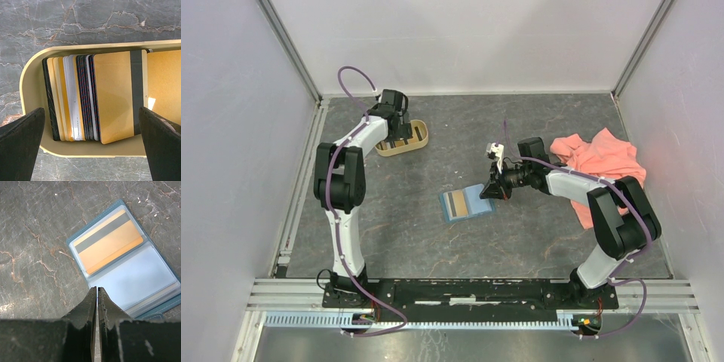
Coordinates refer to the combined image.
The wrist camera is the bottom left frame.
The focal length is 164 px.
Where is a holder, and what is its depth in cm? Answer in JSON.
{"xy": [151, 275], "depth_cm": 18.6}
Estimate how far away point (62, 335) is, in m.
0.03
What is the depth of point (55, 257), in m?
0.26
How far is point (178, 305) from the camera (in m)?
0.18
